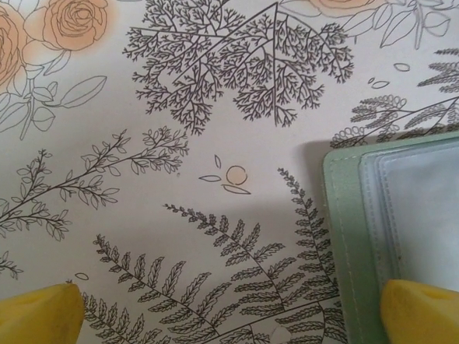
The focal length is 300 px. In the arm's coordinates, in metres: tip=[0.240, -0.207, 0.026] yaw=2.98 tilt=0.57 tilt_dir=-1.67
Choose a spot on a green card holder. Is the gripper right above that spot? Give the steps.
Green card holder: at (410, 231)
Where the gripper would land: (233, 286)
Offset right in the image: about 0.057 m
Offset up in the image: about 0.018 m
Image right, in the arm's axes = (cos(yaw), sin(yaw)) = (cos(2.98), sin(2.98)) = (-0.987, 0.161)
Image up, in the arm's axes = (-sin(yaw), cos(yaw)) = (-0.161, -0.987)
Move = offset right * image right + offset up * image up = 0.057 * (-0.987, 0.161) + 0.018 * (-0.161, -0.987) = (-0.059, -0.009) m
Target = tip + move = (0.240, -0.207) + (-0.059, -0.009) = (0.181, -0.216) m
Length of the move = sqrt((-0.059)^2 + (-0.009)^2) = 0.060 m
Lined up (within 0.02 m)? 0.060 >= 0.02, so no
